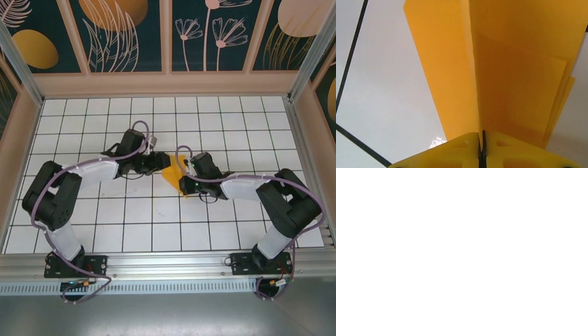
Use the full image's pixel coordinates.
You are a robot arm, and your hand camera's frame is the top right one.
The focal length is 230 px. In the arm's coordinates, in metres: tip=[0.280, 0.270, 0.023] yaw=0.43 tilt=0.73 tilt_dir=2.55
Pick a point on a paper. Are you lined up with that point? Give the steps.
Paper: at (525, 3)
Spot straight below the gripper: (494, 138)
Gap right in the picture ≈ 0.018 m
Gap up in the picture ≈ 0.058 m
Picture right, in the arm's axes = (cos(yaw), sin(yaw)) = (cos(0.43), sin(0.43)) = (0.909, 0.417)
Picture up, in the arm's axes = (-sin(yaw), cos(yaw)) = (-0.417, 0.909)
Move = gap right · picture right + gap up · picture up = 0.018 · (0.909, 0.417) + 0.058 · (-0.417, 0.909) = (-0.008, 0.060) m
Target = tip + move = (0.280, 0.270) + (-0.008, 0.060) = (0.272, 0.330) m
Length of the move = √((-0.008)² + 0.060²) = 0.061 m
Lined up (within 0.02 m)? 0.061 ≥ 0.02, so no
